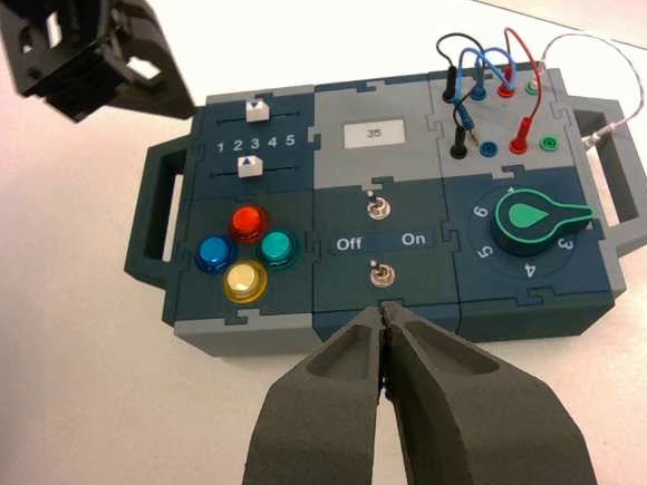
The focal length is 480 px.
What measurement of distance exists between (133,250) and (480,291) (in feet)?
0.87

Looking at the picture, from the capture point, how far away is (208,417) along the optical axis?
378 millimetres

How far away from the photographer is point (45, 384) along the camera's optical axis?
41.6cm

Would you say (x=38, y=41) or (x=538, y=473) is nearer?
(x=538, y=473)

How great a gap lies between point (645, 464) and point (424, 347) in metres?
0.30

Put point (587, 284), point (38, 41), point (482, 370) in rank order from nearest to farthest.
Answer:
point (482, 370) < point (38, 41) < point (587, 284)

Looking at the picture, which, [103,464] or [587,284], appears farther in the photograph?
[103,464]

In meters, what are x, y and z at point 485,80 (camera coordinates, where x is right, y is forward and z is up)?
(0.137, 0.389, 0.136)

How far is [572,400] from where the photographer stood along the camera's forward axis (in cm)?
32.7

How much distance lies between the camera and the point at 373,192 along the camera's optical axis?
0.36m

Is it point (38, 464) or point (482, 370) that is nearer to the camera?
point (482, 370)

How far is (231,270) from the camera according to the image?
0.34 meters

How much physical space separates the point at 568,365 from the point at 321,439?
1.079 feet

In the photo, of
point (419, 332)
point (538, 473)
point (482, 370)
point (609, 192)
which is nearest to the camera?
point (538, 473)

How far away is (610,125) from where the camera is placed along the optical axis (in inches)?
13.52

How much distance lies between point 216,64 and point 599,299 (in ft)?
1.50

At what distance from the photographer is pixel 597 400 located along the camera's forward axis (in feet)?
1.06

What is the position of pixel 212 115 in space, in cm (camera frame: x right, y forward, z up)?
(-9.7, 42.2, 11.2)

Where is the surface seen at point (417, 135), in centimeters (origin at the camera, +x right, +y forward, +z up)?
(7.6, 37.8, 8.6)

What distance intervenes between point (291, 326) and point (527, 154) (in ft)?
0.71

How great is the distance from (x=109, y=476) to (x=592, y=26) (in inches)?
23.91

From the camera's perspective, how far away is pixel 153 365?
15.97 inches

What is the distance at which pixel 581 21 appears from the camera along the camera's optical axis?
47.6 centimetres
